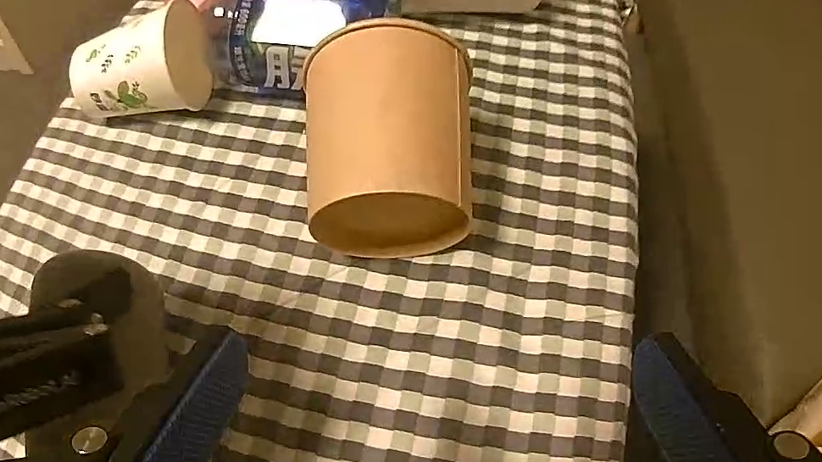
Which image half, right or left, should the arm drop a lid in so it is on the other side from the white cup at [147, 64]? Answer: Right.
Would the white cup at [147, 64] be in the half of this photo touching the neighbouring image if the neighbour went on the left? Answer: Yes.
